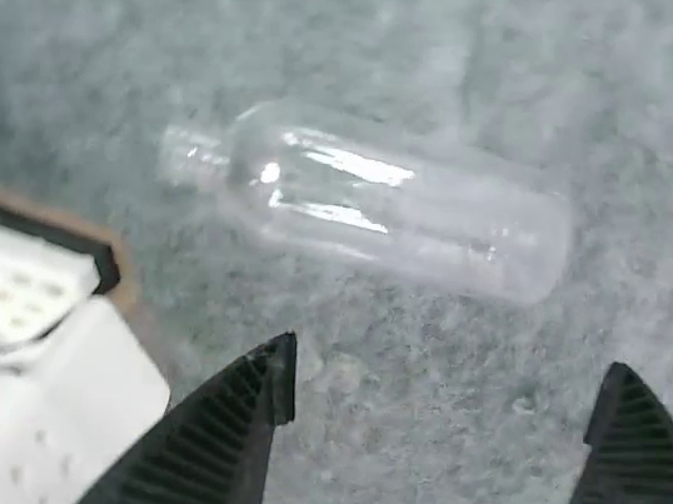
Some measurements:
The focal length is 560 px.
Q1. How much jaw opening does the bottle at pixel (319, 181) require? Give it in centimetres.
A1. 4.7 cm.

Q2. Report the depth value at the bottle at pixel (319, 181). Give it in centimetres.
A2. 18.5 cm.

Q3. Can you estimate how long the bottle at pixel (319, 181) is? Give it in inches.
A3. 5.6 in.

